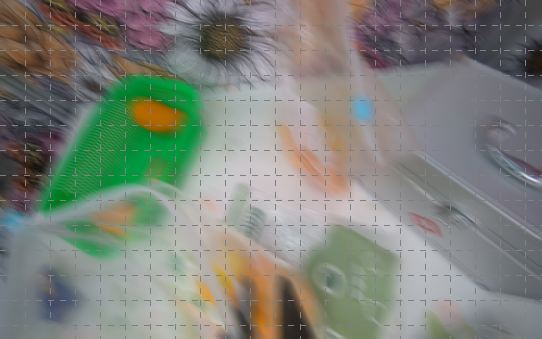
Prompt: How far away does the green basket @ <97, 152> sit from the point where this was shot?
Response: 468mm

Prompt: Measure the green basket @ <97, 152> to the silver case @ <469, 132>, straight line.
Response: 697mm

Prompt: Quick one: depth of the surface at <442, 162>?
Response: 216mm

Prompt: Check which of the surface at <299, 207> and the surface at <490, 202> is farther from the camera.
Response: the surface at <299, 207>

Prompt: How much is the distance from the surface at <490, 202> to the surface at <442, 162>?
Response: 55mm

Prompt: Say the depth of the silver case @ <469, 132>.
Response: 219mm

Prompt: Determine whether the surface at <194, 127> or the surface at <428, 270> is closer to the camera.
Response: the surface at <428, 270>

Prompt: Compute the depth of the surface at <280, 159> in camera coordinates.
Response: 433mm

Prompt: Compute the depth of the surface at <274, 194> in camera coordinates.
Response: 409mm

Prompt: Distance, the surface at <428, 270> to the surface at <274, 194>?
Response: 291mm

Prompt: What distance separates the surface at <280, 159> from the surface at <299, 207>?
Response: 110mm

